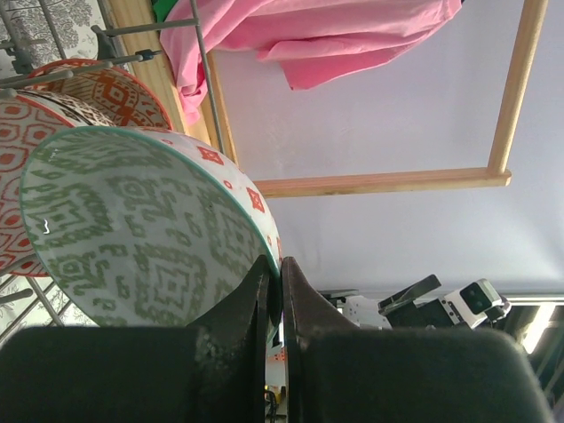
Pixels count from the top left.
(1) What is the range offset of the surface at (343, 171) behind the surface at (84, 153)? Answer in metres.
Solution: 0.621
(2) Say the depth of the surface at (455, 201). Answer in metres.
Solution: 0.773
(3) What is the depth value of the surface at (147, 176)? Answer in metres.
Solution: 0.156
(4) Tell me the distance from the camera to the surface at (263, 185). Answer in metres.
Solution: 0.650
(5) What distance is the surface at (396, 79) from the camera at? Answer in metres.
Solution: 0.642
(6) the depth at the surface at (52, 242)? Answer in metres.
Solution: 0.162
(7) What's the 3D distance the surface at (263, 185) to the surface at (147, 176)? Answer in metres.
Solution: 0.496
